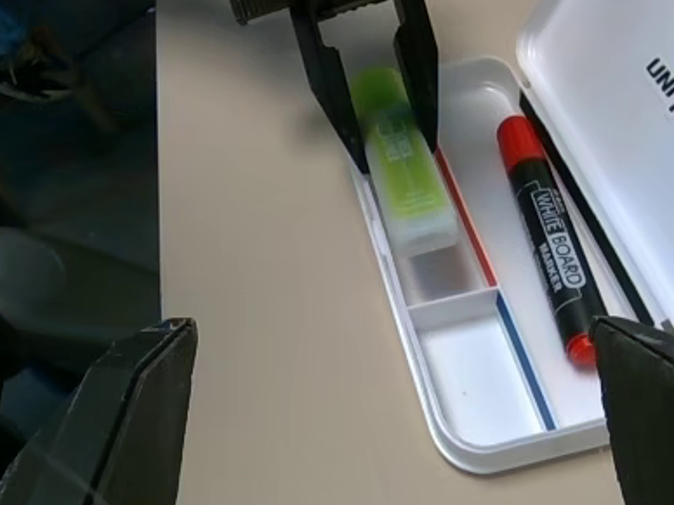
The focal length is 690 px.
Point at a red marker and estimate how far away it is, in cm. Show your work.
Location: (548, 242)
Edges: (533, 250), (576, 236)
Size in pixels = √((576 − 533)² + (250 − 236)²) = 45 px
True size ≈ 1.7 cm
Depth = focal length × true size / size in pixels = 690 × 1.7 / 45 = 26.1 cm
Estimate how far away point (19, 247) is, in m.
0.48
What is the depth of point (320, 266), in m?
0.29
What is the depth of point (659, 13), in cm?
25.8
